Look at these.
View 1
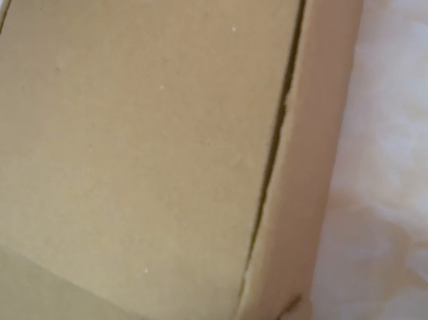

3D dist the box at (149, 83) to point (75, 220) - 0.048 m
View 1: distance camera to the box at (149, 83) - 0.104 m
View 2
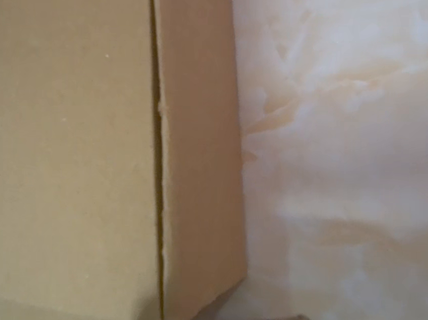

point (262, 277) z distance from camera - 0.139 m
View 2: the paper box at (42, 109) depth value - 0.124 m
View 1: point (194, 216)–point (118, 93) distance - 0.048 m
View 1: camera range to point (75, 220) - 0.110 m
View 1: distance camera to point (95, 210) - 0.107 m
